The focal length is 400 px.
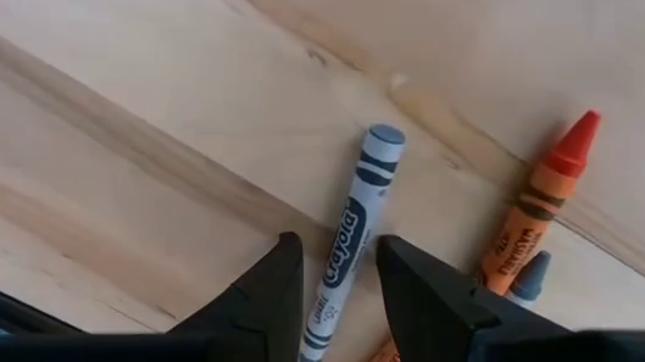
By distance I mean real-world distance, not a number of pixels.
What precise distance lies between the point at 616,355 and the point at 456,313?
2.9 cm

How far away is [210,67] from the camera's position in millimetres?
88

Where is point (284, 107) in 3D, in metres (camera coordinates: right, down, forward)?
(-0.009, -0.017, 0.091)

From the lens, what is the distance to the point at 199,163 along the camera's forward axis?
0.331 ft

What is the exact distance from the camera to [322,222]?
106 millimetres

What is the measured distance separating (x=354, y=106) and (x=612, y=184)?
62 millimetres

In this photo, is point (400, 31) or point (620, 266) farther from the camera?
point (620, 266)

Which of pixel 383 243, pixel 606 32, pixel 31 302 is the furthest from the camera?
pixel 31 302

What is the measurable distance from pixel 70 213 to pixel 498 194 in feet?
0.389

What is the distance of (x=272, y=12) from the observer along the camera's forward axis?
0.266ft

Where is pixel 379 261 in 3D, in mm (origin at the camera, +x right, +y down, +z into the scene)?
(15, 21, 104)

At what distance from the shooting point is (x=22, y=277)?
130 mm

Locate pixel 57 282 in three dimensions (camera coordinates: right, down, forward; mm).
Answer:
(-89, 34, 129)

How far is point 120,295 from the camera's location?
0.129m

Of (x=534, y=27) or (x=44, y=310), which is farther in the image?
(x=44, y=310)

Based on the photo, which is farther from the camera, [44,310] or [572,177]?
[44,310]

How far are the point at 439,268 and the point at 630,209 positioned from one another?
52 mm

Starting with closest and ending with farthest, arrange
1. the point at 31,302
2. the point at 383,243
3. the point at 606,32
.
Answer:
1. the point at 606,32
2. the point at 383,243
3. the point at 31,302

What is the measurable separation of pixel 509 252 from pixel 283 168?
0.060 metres

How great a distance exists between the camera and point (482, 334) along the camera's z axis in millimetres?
58

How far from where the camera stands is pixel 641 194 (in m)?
0.093

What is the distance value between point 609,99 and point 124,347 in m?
0.097

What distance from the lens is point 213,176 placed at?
0.335 feet
